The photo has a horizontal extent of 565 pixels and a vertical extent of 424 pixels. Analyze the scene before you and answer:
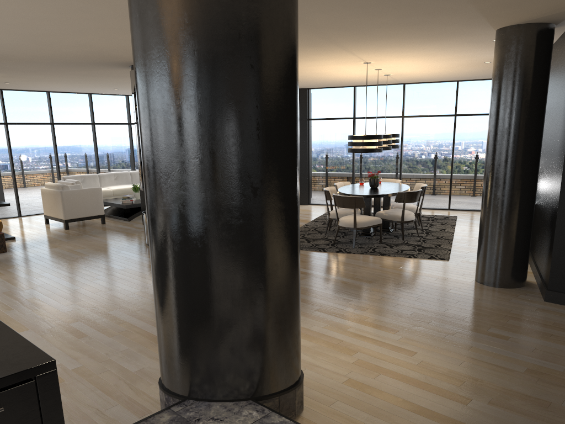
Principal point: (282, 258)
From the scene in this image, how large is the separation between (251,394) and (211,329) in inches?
18.4

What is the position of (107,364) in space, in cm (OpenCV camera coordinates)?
(-137, 83, 381)

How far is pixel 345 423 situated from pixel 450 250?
480 centimetres

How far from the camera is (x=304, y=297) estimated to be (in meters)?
5.27

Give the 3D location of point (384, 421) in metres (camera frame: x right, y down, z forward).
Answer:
(0.63, 1.00, 3.00)

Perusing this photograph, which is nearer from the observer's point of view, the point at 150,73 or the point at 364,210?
the point at 150,73

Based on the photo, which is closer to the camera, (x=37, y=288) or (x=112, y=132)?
(x=37, y=288)

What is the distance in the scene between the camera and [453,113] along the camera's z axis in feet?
34.1

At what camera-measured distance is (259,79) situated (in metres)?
2.45

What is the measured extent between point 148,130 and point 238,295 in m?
1.00

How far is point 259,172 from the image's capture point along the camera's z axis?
2.56m

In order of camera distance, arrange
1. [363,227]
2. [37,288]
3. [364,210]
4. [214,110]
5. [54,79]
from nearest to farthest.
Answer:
1. [214,110]
2. [37,288]
3. [363,227]
4. [364,210]
5. [54,79]

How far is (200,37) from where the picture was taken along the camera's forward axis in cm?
235

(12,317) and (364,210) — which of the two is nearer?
(12,317)

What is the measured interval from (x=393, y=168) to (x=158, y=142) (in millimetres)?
9281

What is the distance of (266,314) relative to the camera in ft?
9.06

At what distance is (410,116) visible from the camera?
421 inches

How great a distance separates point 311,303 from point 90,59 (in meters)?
4.55

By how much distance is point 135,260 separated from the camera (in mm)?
6956

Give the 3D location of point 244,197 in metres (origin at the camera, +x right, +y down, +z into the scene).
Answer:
(-0.20, -0.32, 2.56)

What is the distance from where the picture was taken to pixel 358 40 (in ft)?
18.2

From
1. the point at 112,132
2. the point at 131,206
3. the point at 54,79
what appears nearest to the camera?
the point at 54,79

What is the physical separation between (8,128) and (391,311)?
9.62m
